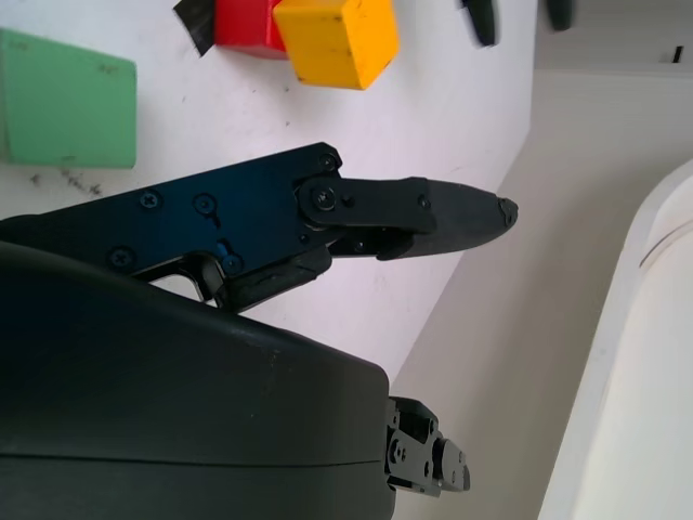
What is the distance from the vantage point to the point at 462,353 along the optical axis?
3.368 ft

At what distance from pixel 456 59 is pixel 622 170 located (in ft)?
3.006

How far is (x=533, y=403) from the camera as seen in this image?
0.928 metres

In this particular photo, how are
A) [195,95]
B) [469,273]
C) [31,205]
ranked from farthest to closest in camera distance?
[469,273], [195,95], [31,205]

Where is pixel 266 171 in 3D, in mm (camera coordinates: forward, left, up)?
(88, 18, 19)

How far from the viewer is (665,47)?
56.98 inches

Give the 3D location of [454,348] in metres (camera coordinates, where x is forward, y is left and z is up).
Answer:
(1.038, -0.241, -0.210)

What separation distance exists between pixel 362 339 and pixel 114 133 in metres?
0.423

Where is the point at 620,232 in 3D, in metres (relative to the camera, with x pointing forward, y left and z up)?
(1.114, -0.700, 0.078)

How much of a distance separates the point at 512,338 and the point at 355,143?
2.529ft

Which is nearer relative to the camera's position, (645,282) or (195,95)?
(195,95)

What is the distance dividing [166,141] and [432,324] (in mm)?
913

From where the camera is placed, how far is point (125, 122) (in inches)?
7.30

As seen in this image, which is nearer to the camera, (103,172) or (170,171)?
(103,172)

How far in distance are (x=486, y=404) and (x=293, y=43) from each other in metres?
0.896

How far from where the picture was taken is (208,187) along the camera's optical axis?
0.265ft

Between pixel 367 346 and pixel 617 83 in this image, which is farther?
pixel 617 83

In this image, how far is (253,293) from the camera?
87 mm

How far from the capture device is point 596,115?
4.448 ft

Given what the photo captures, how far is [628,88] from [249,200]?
1680 mm

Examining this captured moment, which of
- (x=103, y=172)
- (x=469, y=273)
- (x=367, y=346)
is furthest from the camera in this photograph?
(x=469, y=273)

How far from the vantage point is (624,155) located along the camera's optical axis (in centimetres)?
124.2

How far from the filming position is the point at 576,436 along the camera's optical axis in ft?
2.215
